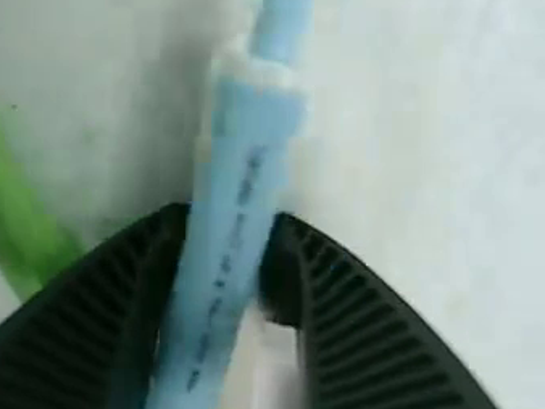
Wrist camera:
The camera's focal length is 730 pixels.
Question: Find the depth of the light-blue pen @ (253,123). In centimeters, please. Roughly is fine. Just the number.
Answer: 11

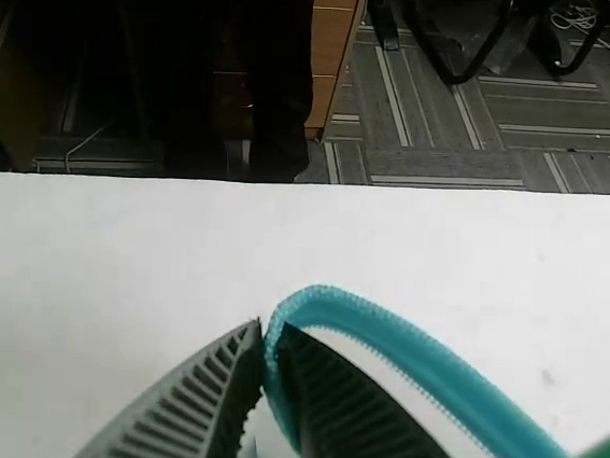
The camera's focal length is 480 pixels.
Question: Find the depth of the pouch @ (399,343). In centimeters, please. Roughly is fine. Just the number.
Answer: 13

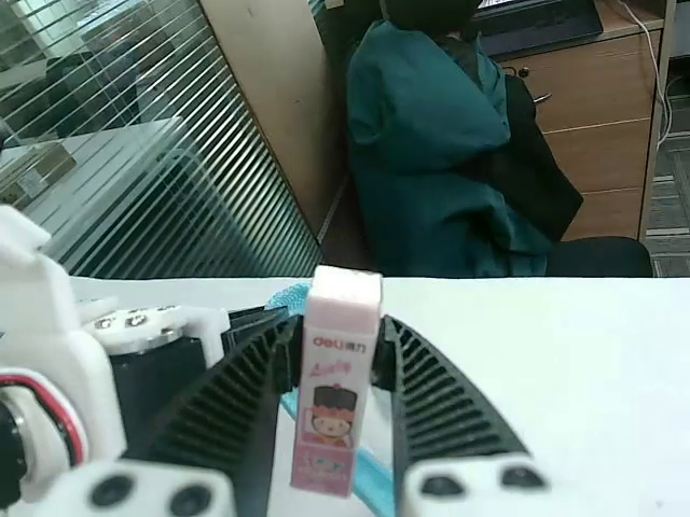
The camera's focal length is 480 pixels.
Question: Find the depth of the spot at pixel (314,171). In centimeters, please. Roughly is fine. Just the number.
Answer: 125

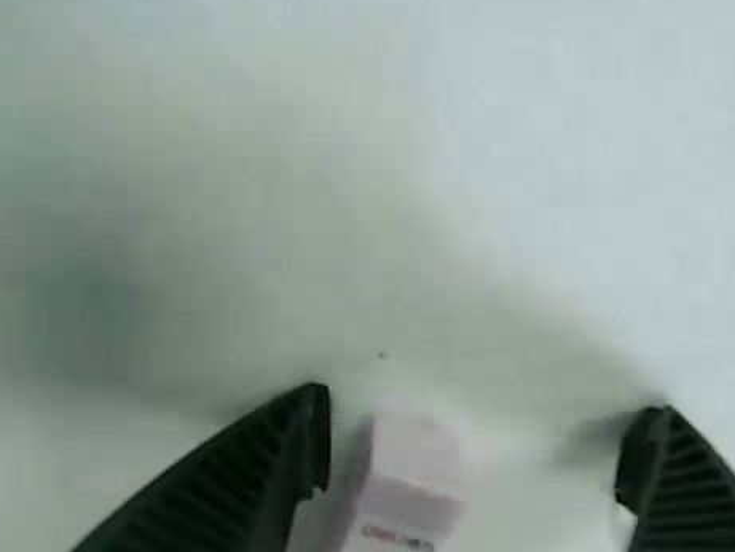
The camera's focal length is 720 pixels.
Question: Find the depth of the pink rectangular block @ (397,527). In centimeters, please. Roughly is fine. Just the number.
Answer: 12

